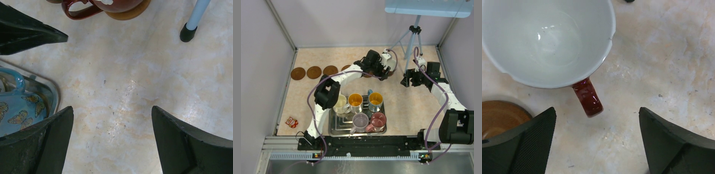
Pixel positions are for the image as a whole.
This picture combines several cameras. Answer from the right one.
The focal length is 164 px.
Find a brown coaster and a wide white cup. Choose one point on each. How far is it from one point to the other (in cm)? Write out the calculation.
Brown coaster: pixel (483, 120), depth ≈ 20.1 cm
Wide white cup: pixel (548, 42), depth ≈ 20.3 cm
Offset in the image plane ≈ 12.7 cm
Depth offset = 20.3 - 20.1 = 0.2 cm
Distance = sqrt(offset in the image plane^2 + depth offset^2) = sqrt(12.7^2 + 0.2^2) = 12.7 cm
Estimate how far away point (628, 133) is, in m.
0.227
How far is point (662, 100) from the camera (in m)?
0.233
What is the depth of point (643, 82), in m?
0.231
